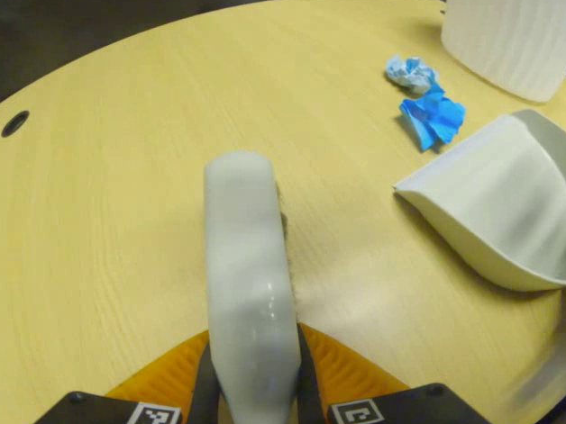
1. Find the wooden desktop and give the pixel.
(108, 169)
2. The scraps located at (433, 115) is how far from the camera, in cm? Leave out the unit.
21.3
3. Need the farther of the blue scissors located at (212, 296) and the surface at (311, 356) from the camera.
not in view
